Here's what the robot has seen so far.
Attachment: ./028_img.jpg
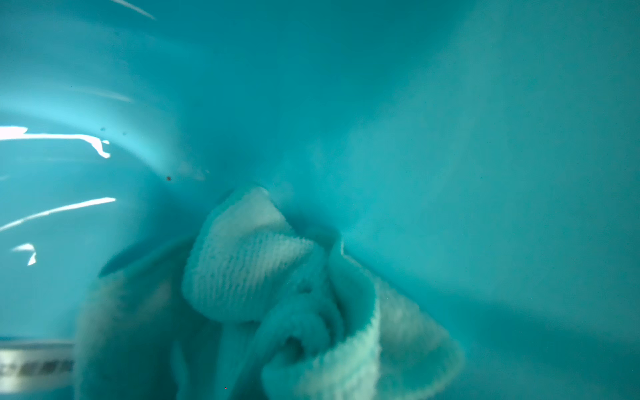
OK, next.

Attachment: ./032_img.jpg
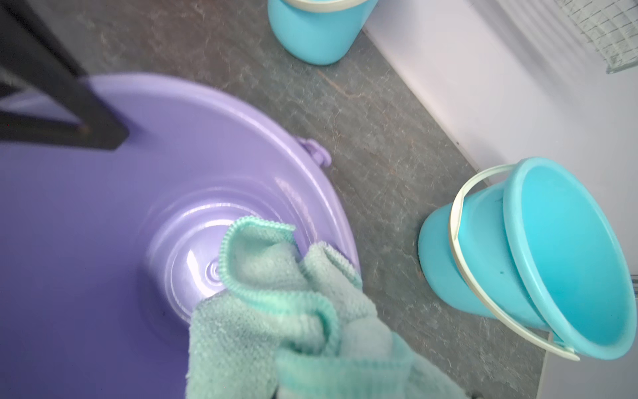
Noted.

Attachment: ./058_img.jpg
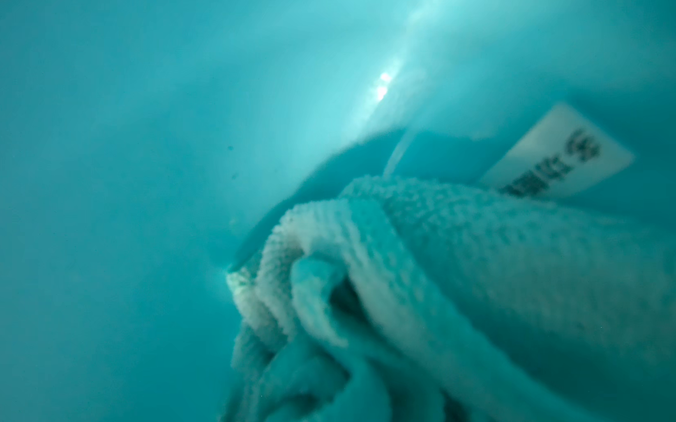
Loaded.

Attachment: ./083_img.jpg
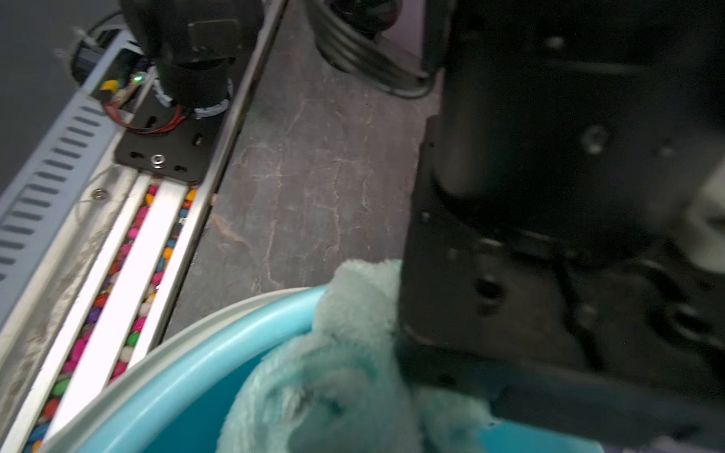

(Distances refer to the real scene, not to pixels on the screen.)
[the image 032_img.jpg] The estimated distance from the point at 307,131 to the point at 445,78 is 0.387 meters.
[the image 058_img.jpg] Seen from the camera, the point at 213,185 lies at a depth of 0.068 meters.
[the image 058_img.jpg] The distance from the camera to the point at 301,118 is 0.061 meters.
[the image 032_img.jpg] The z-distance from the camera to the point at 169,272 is 0.198 meters.
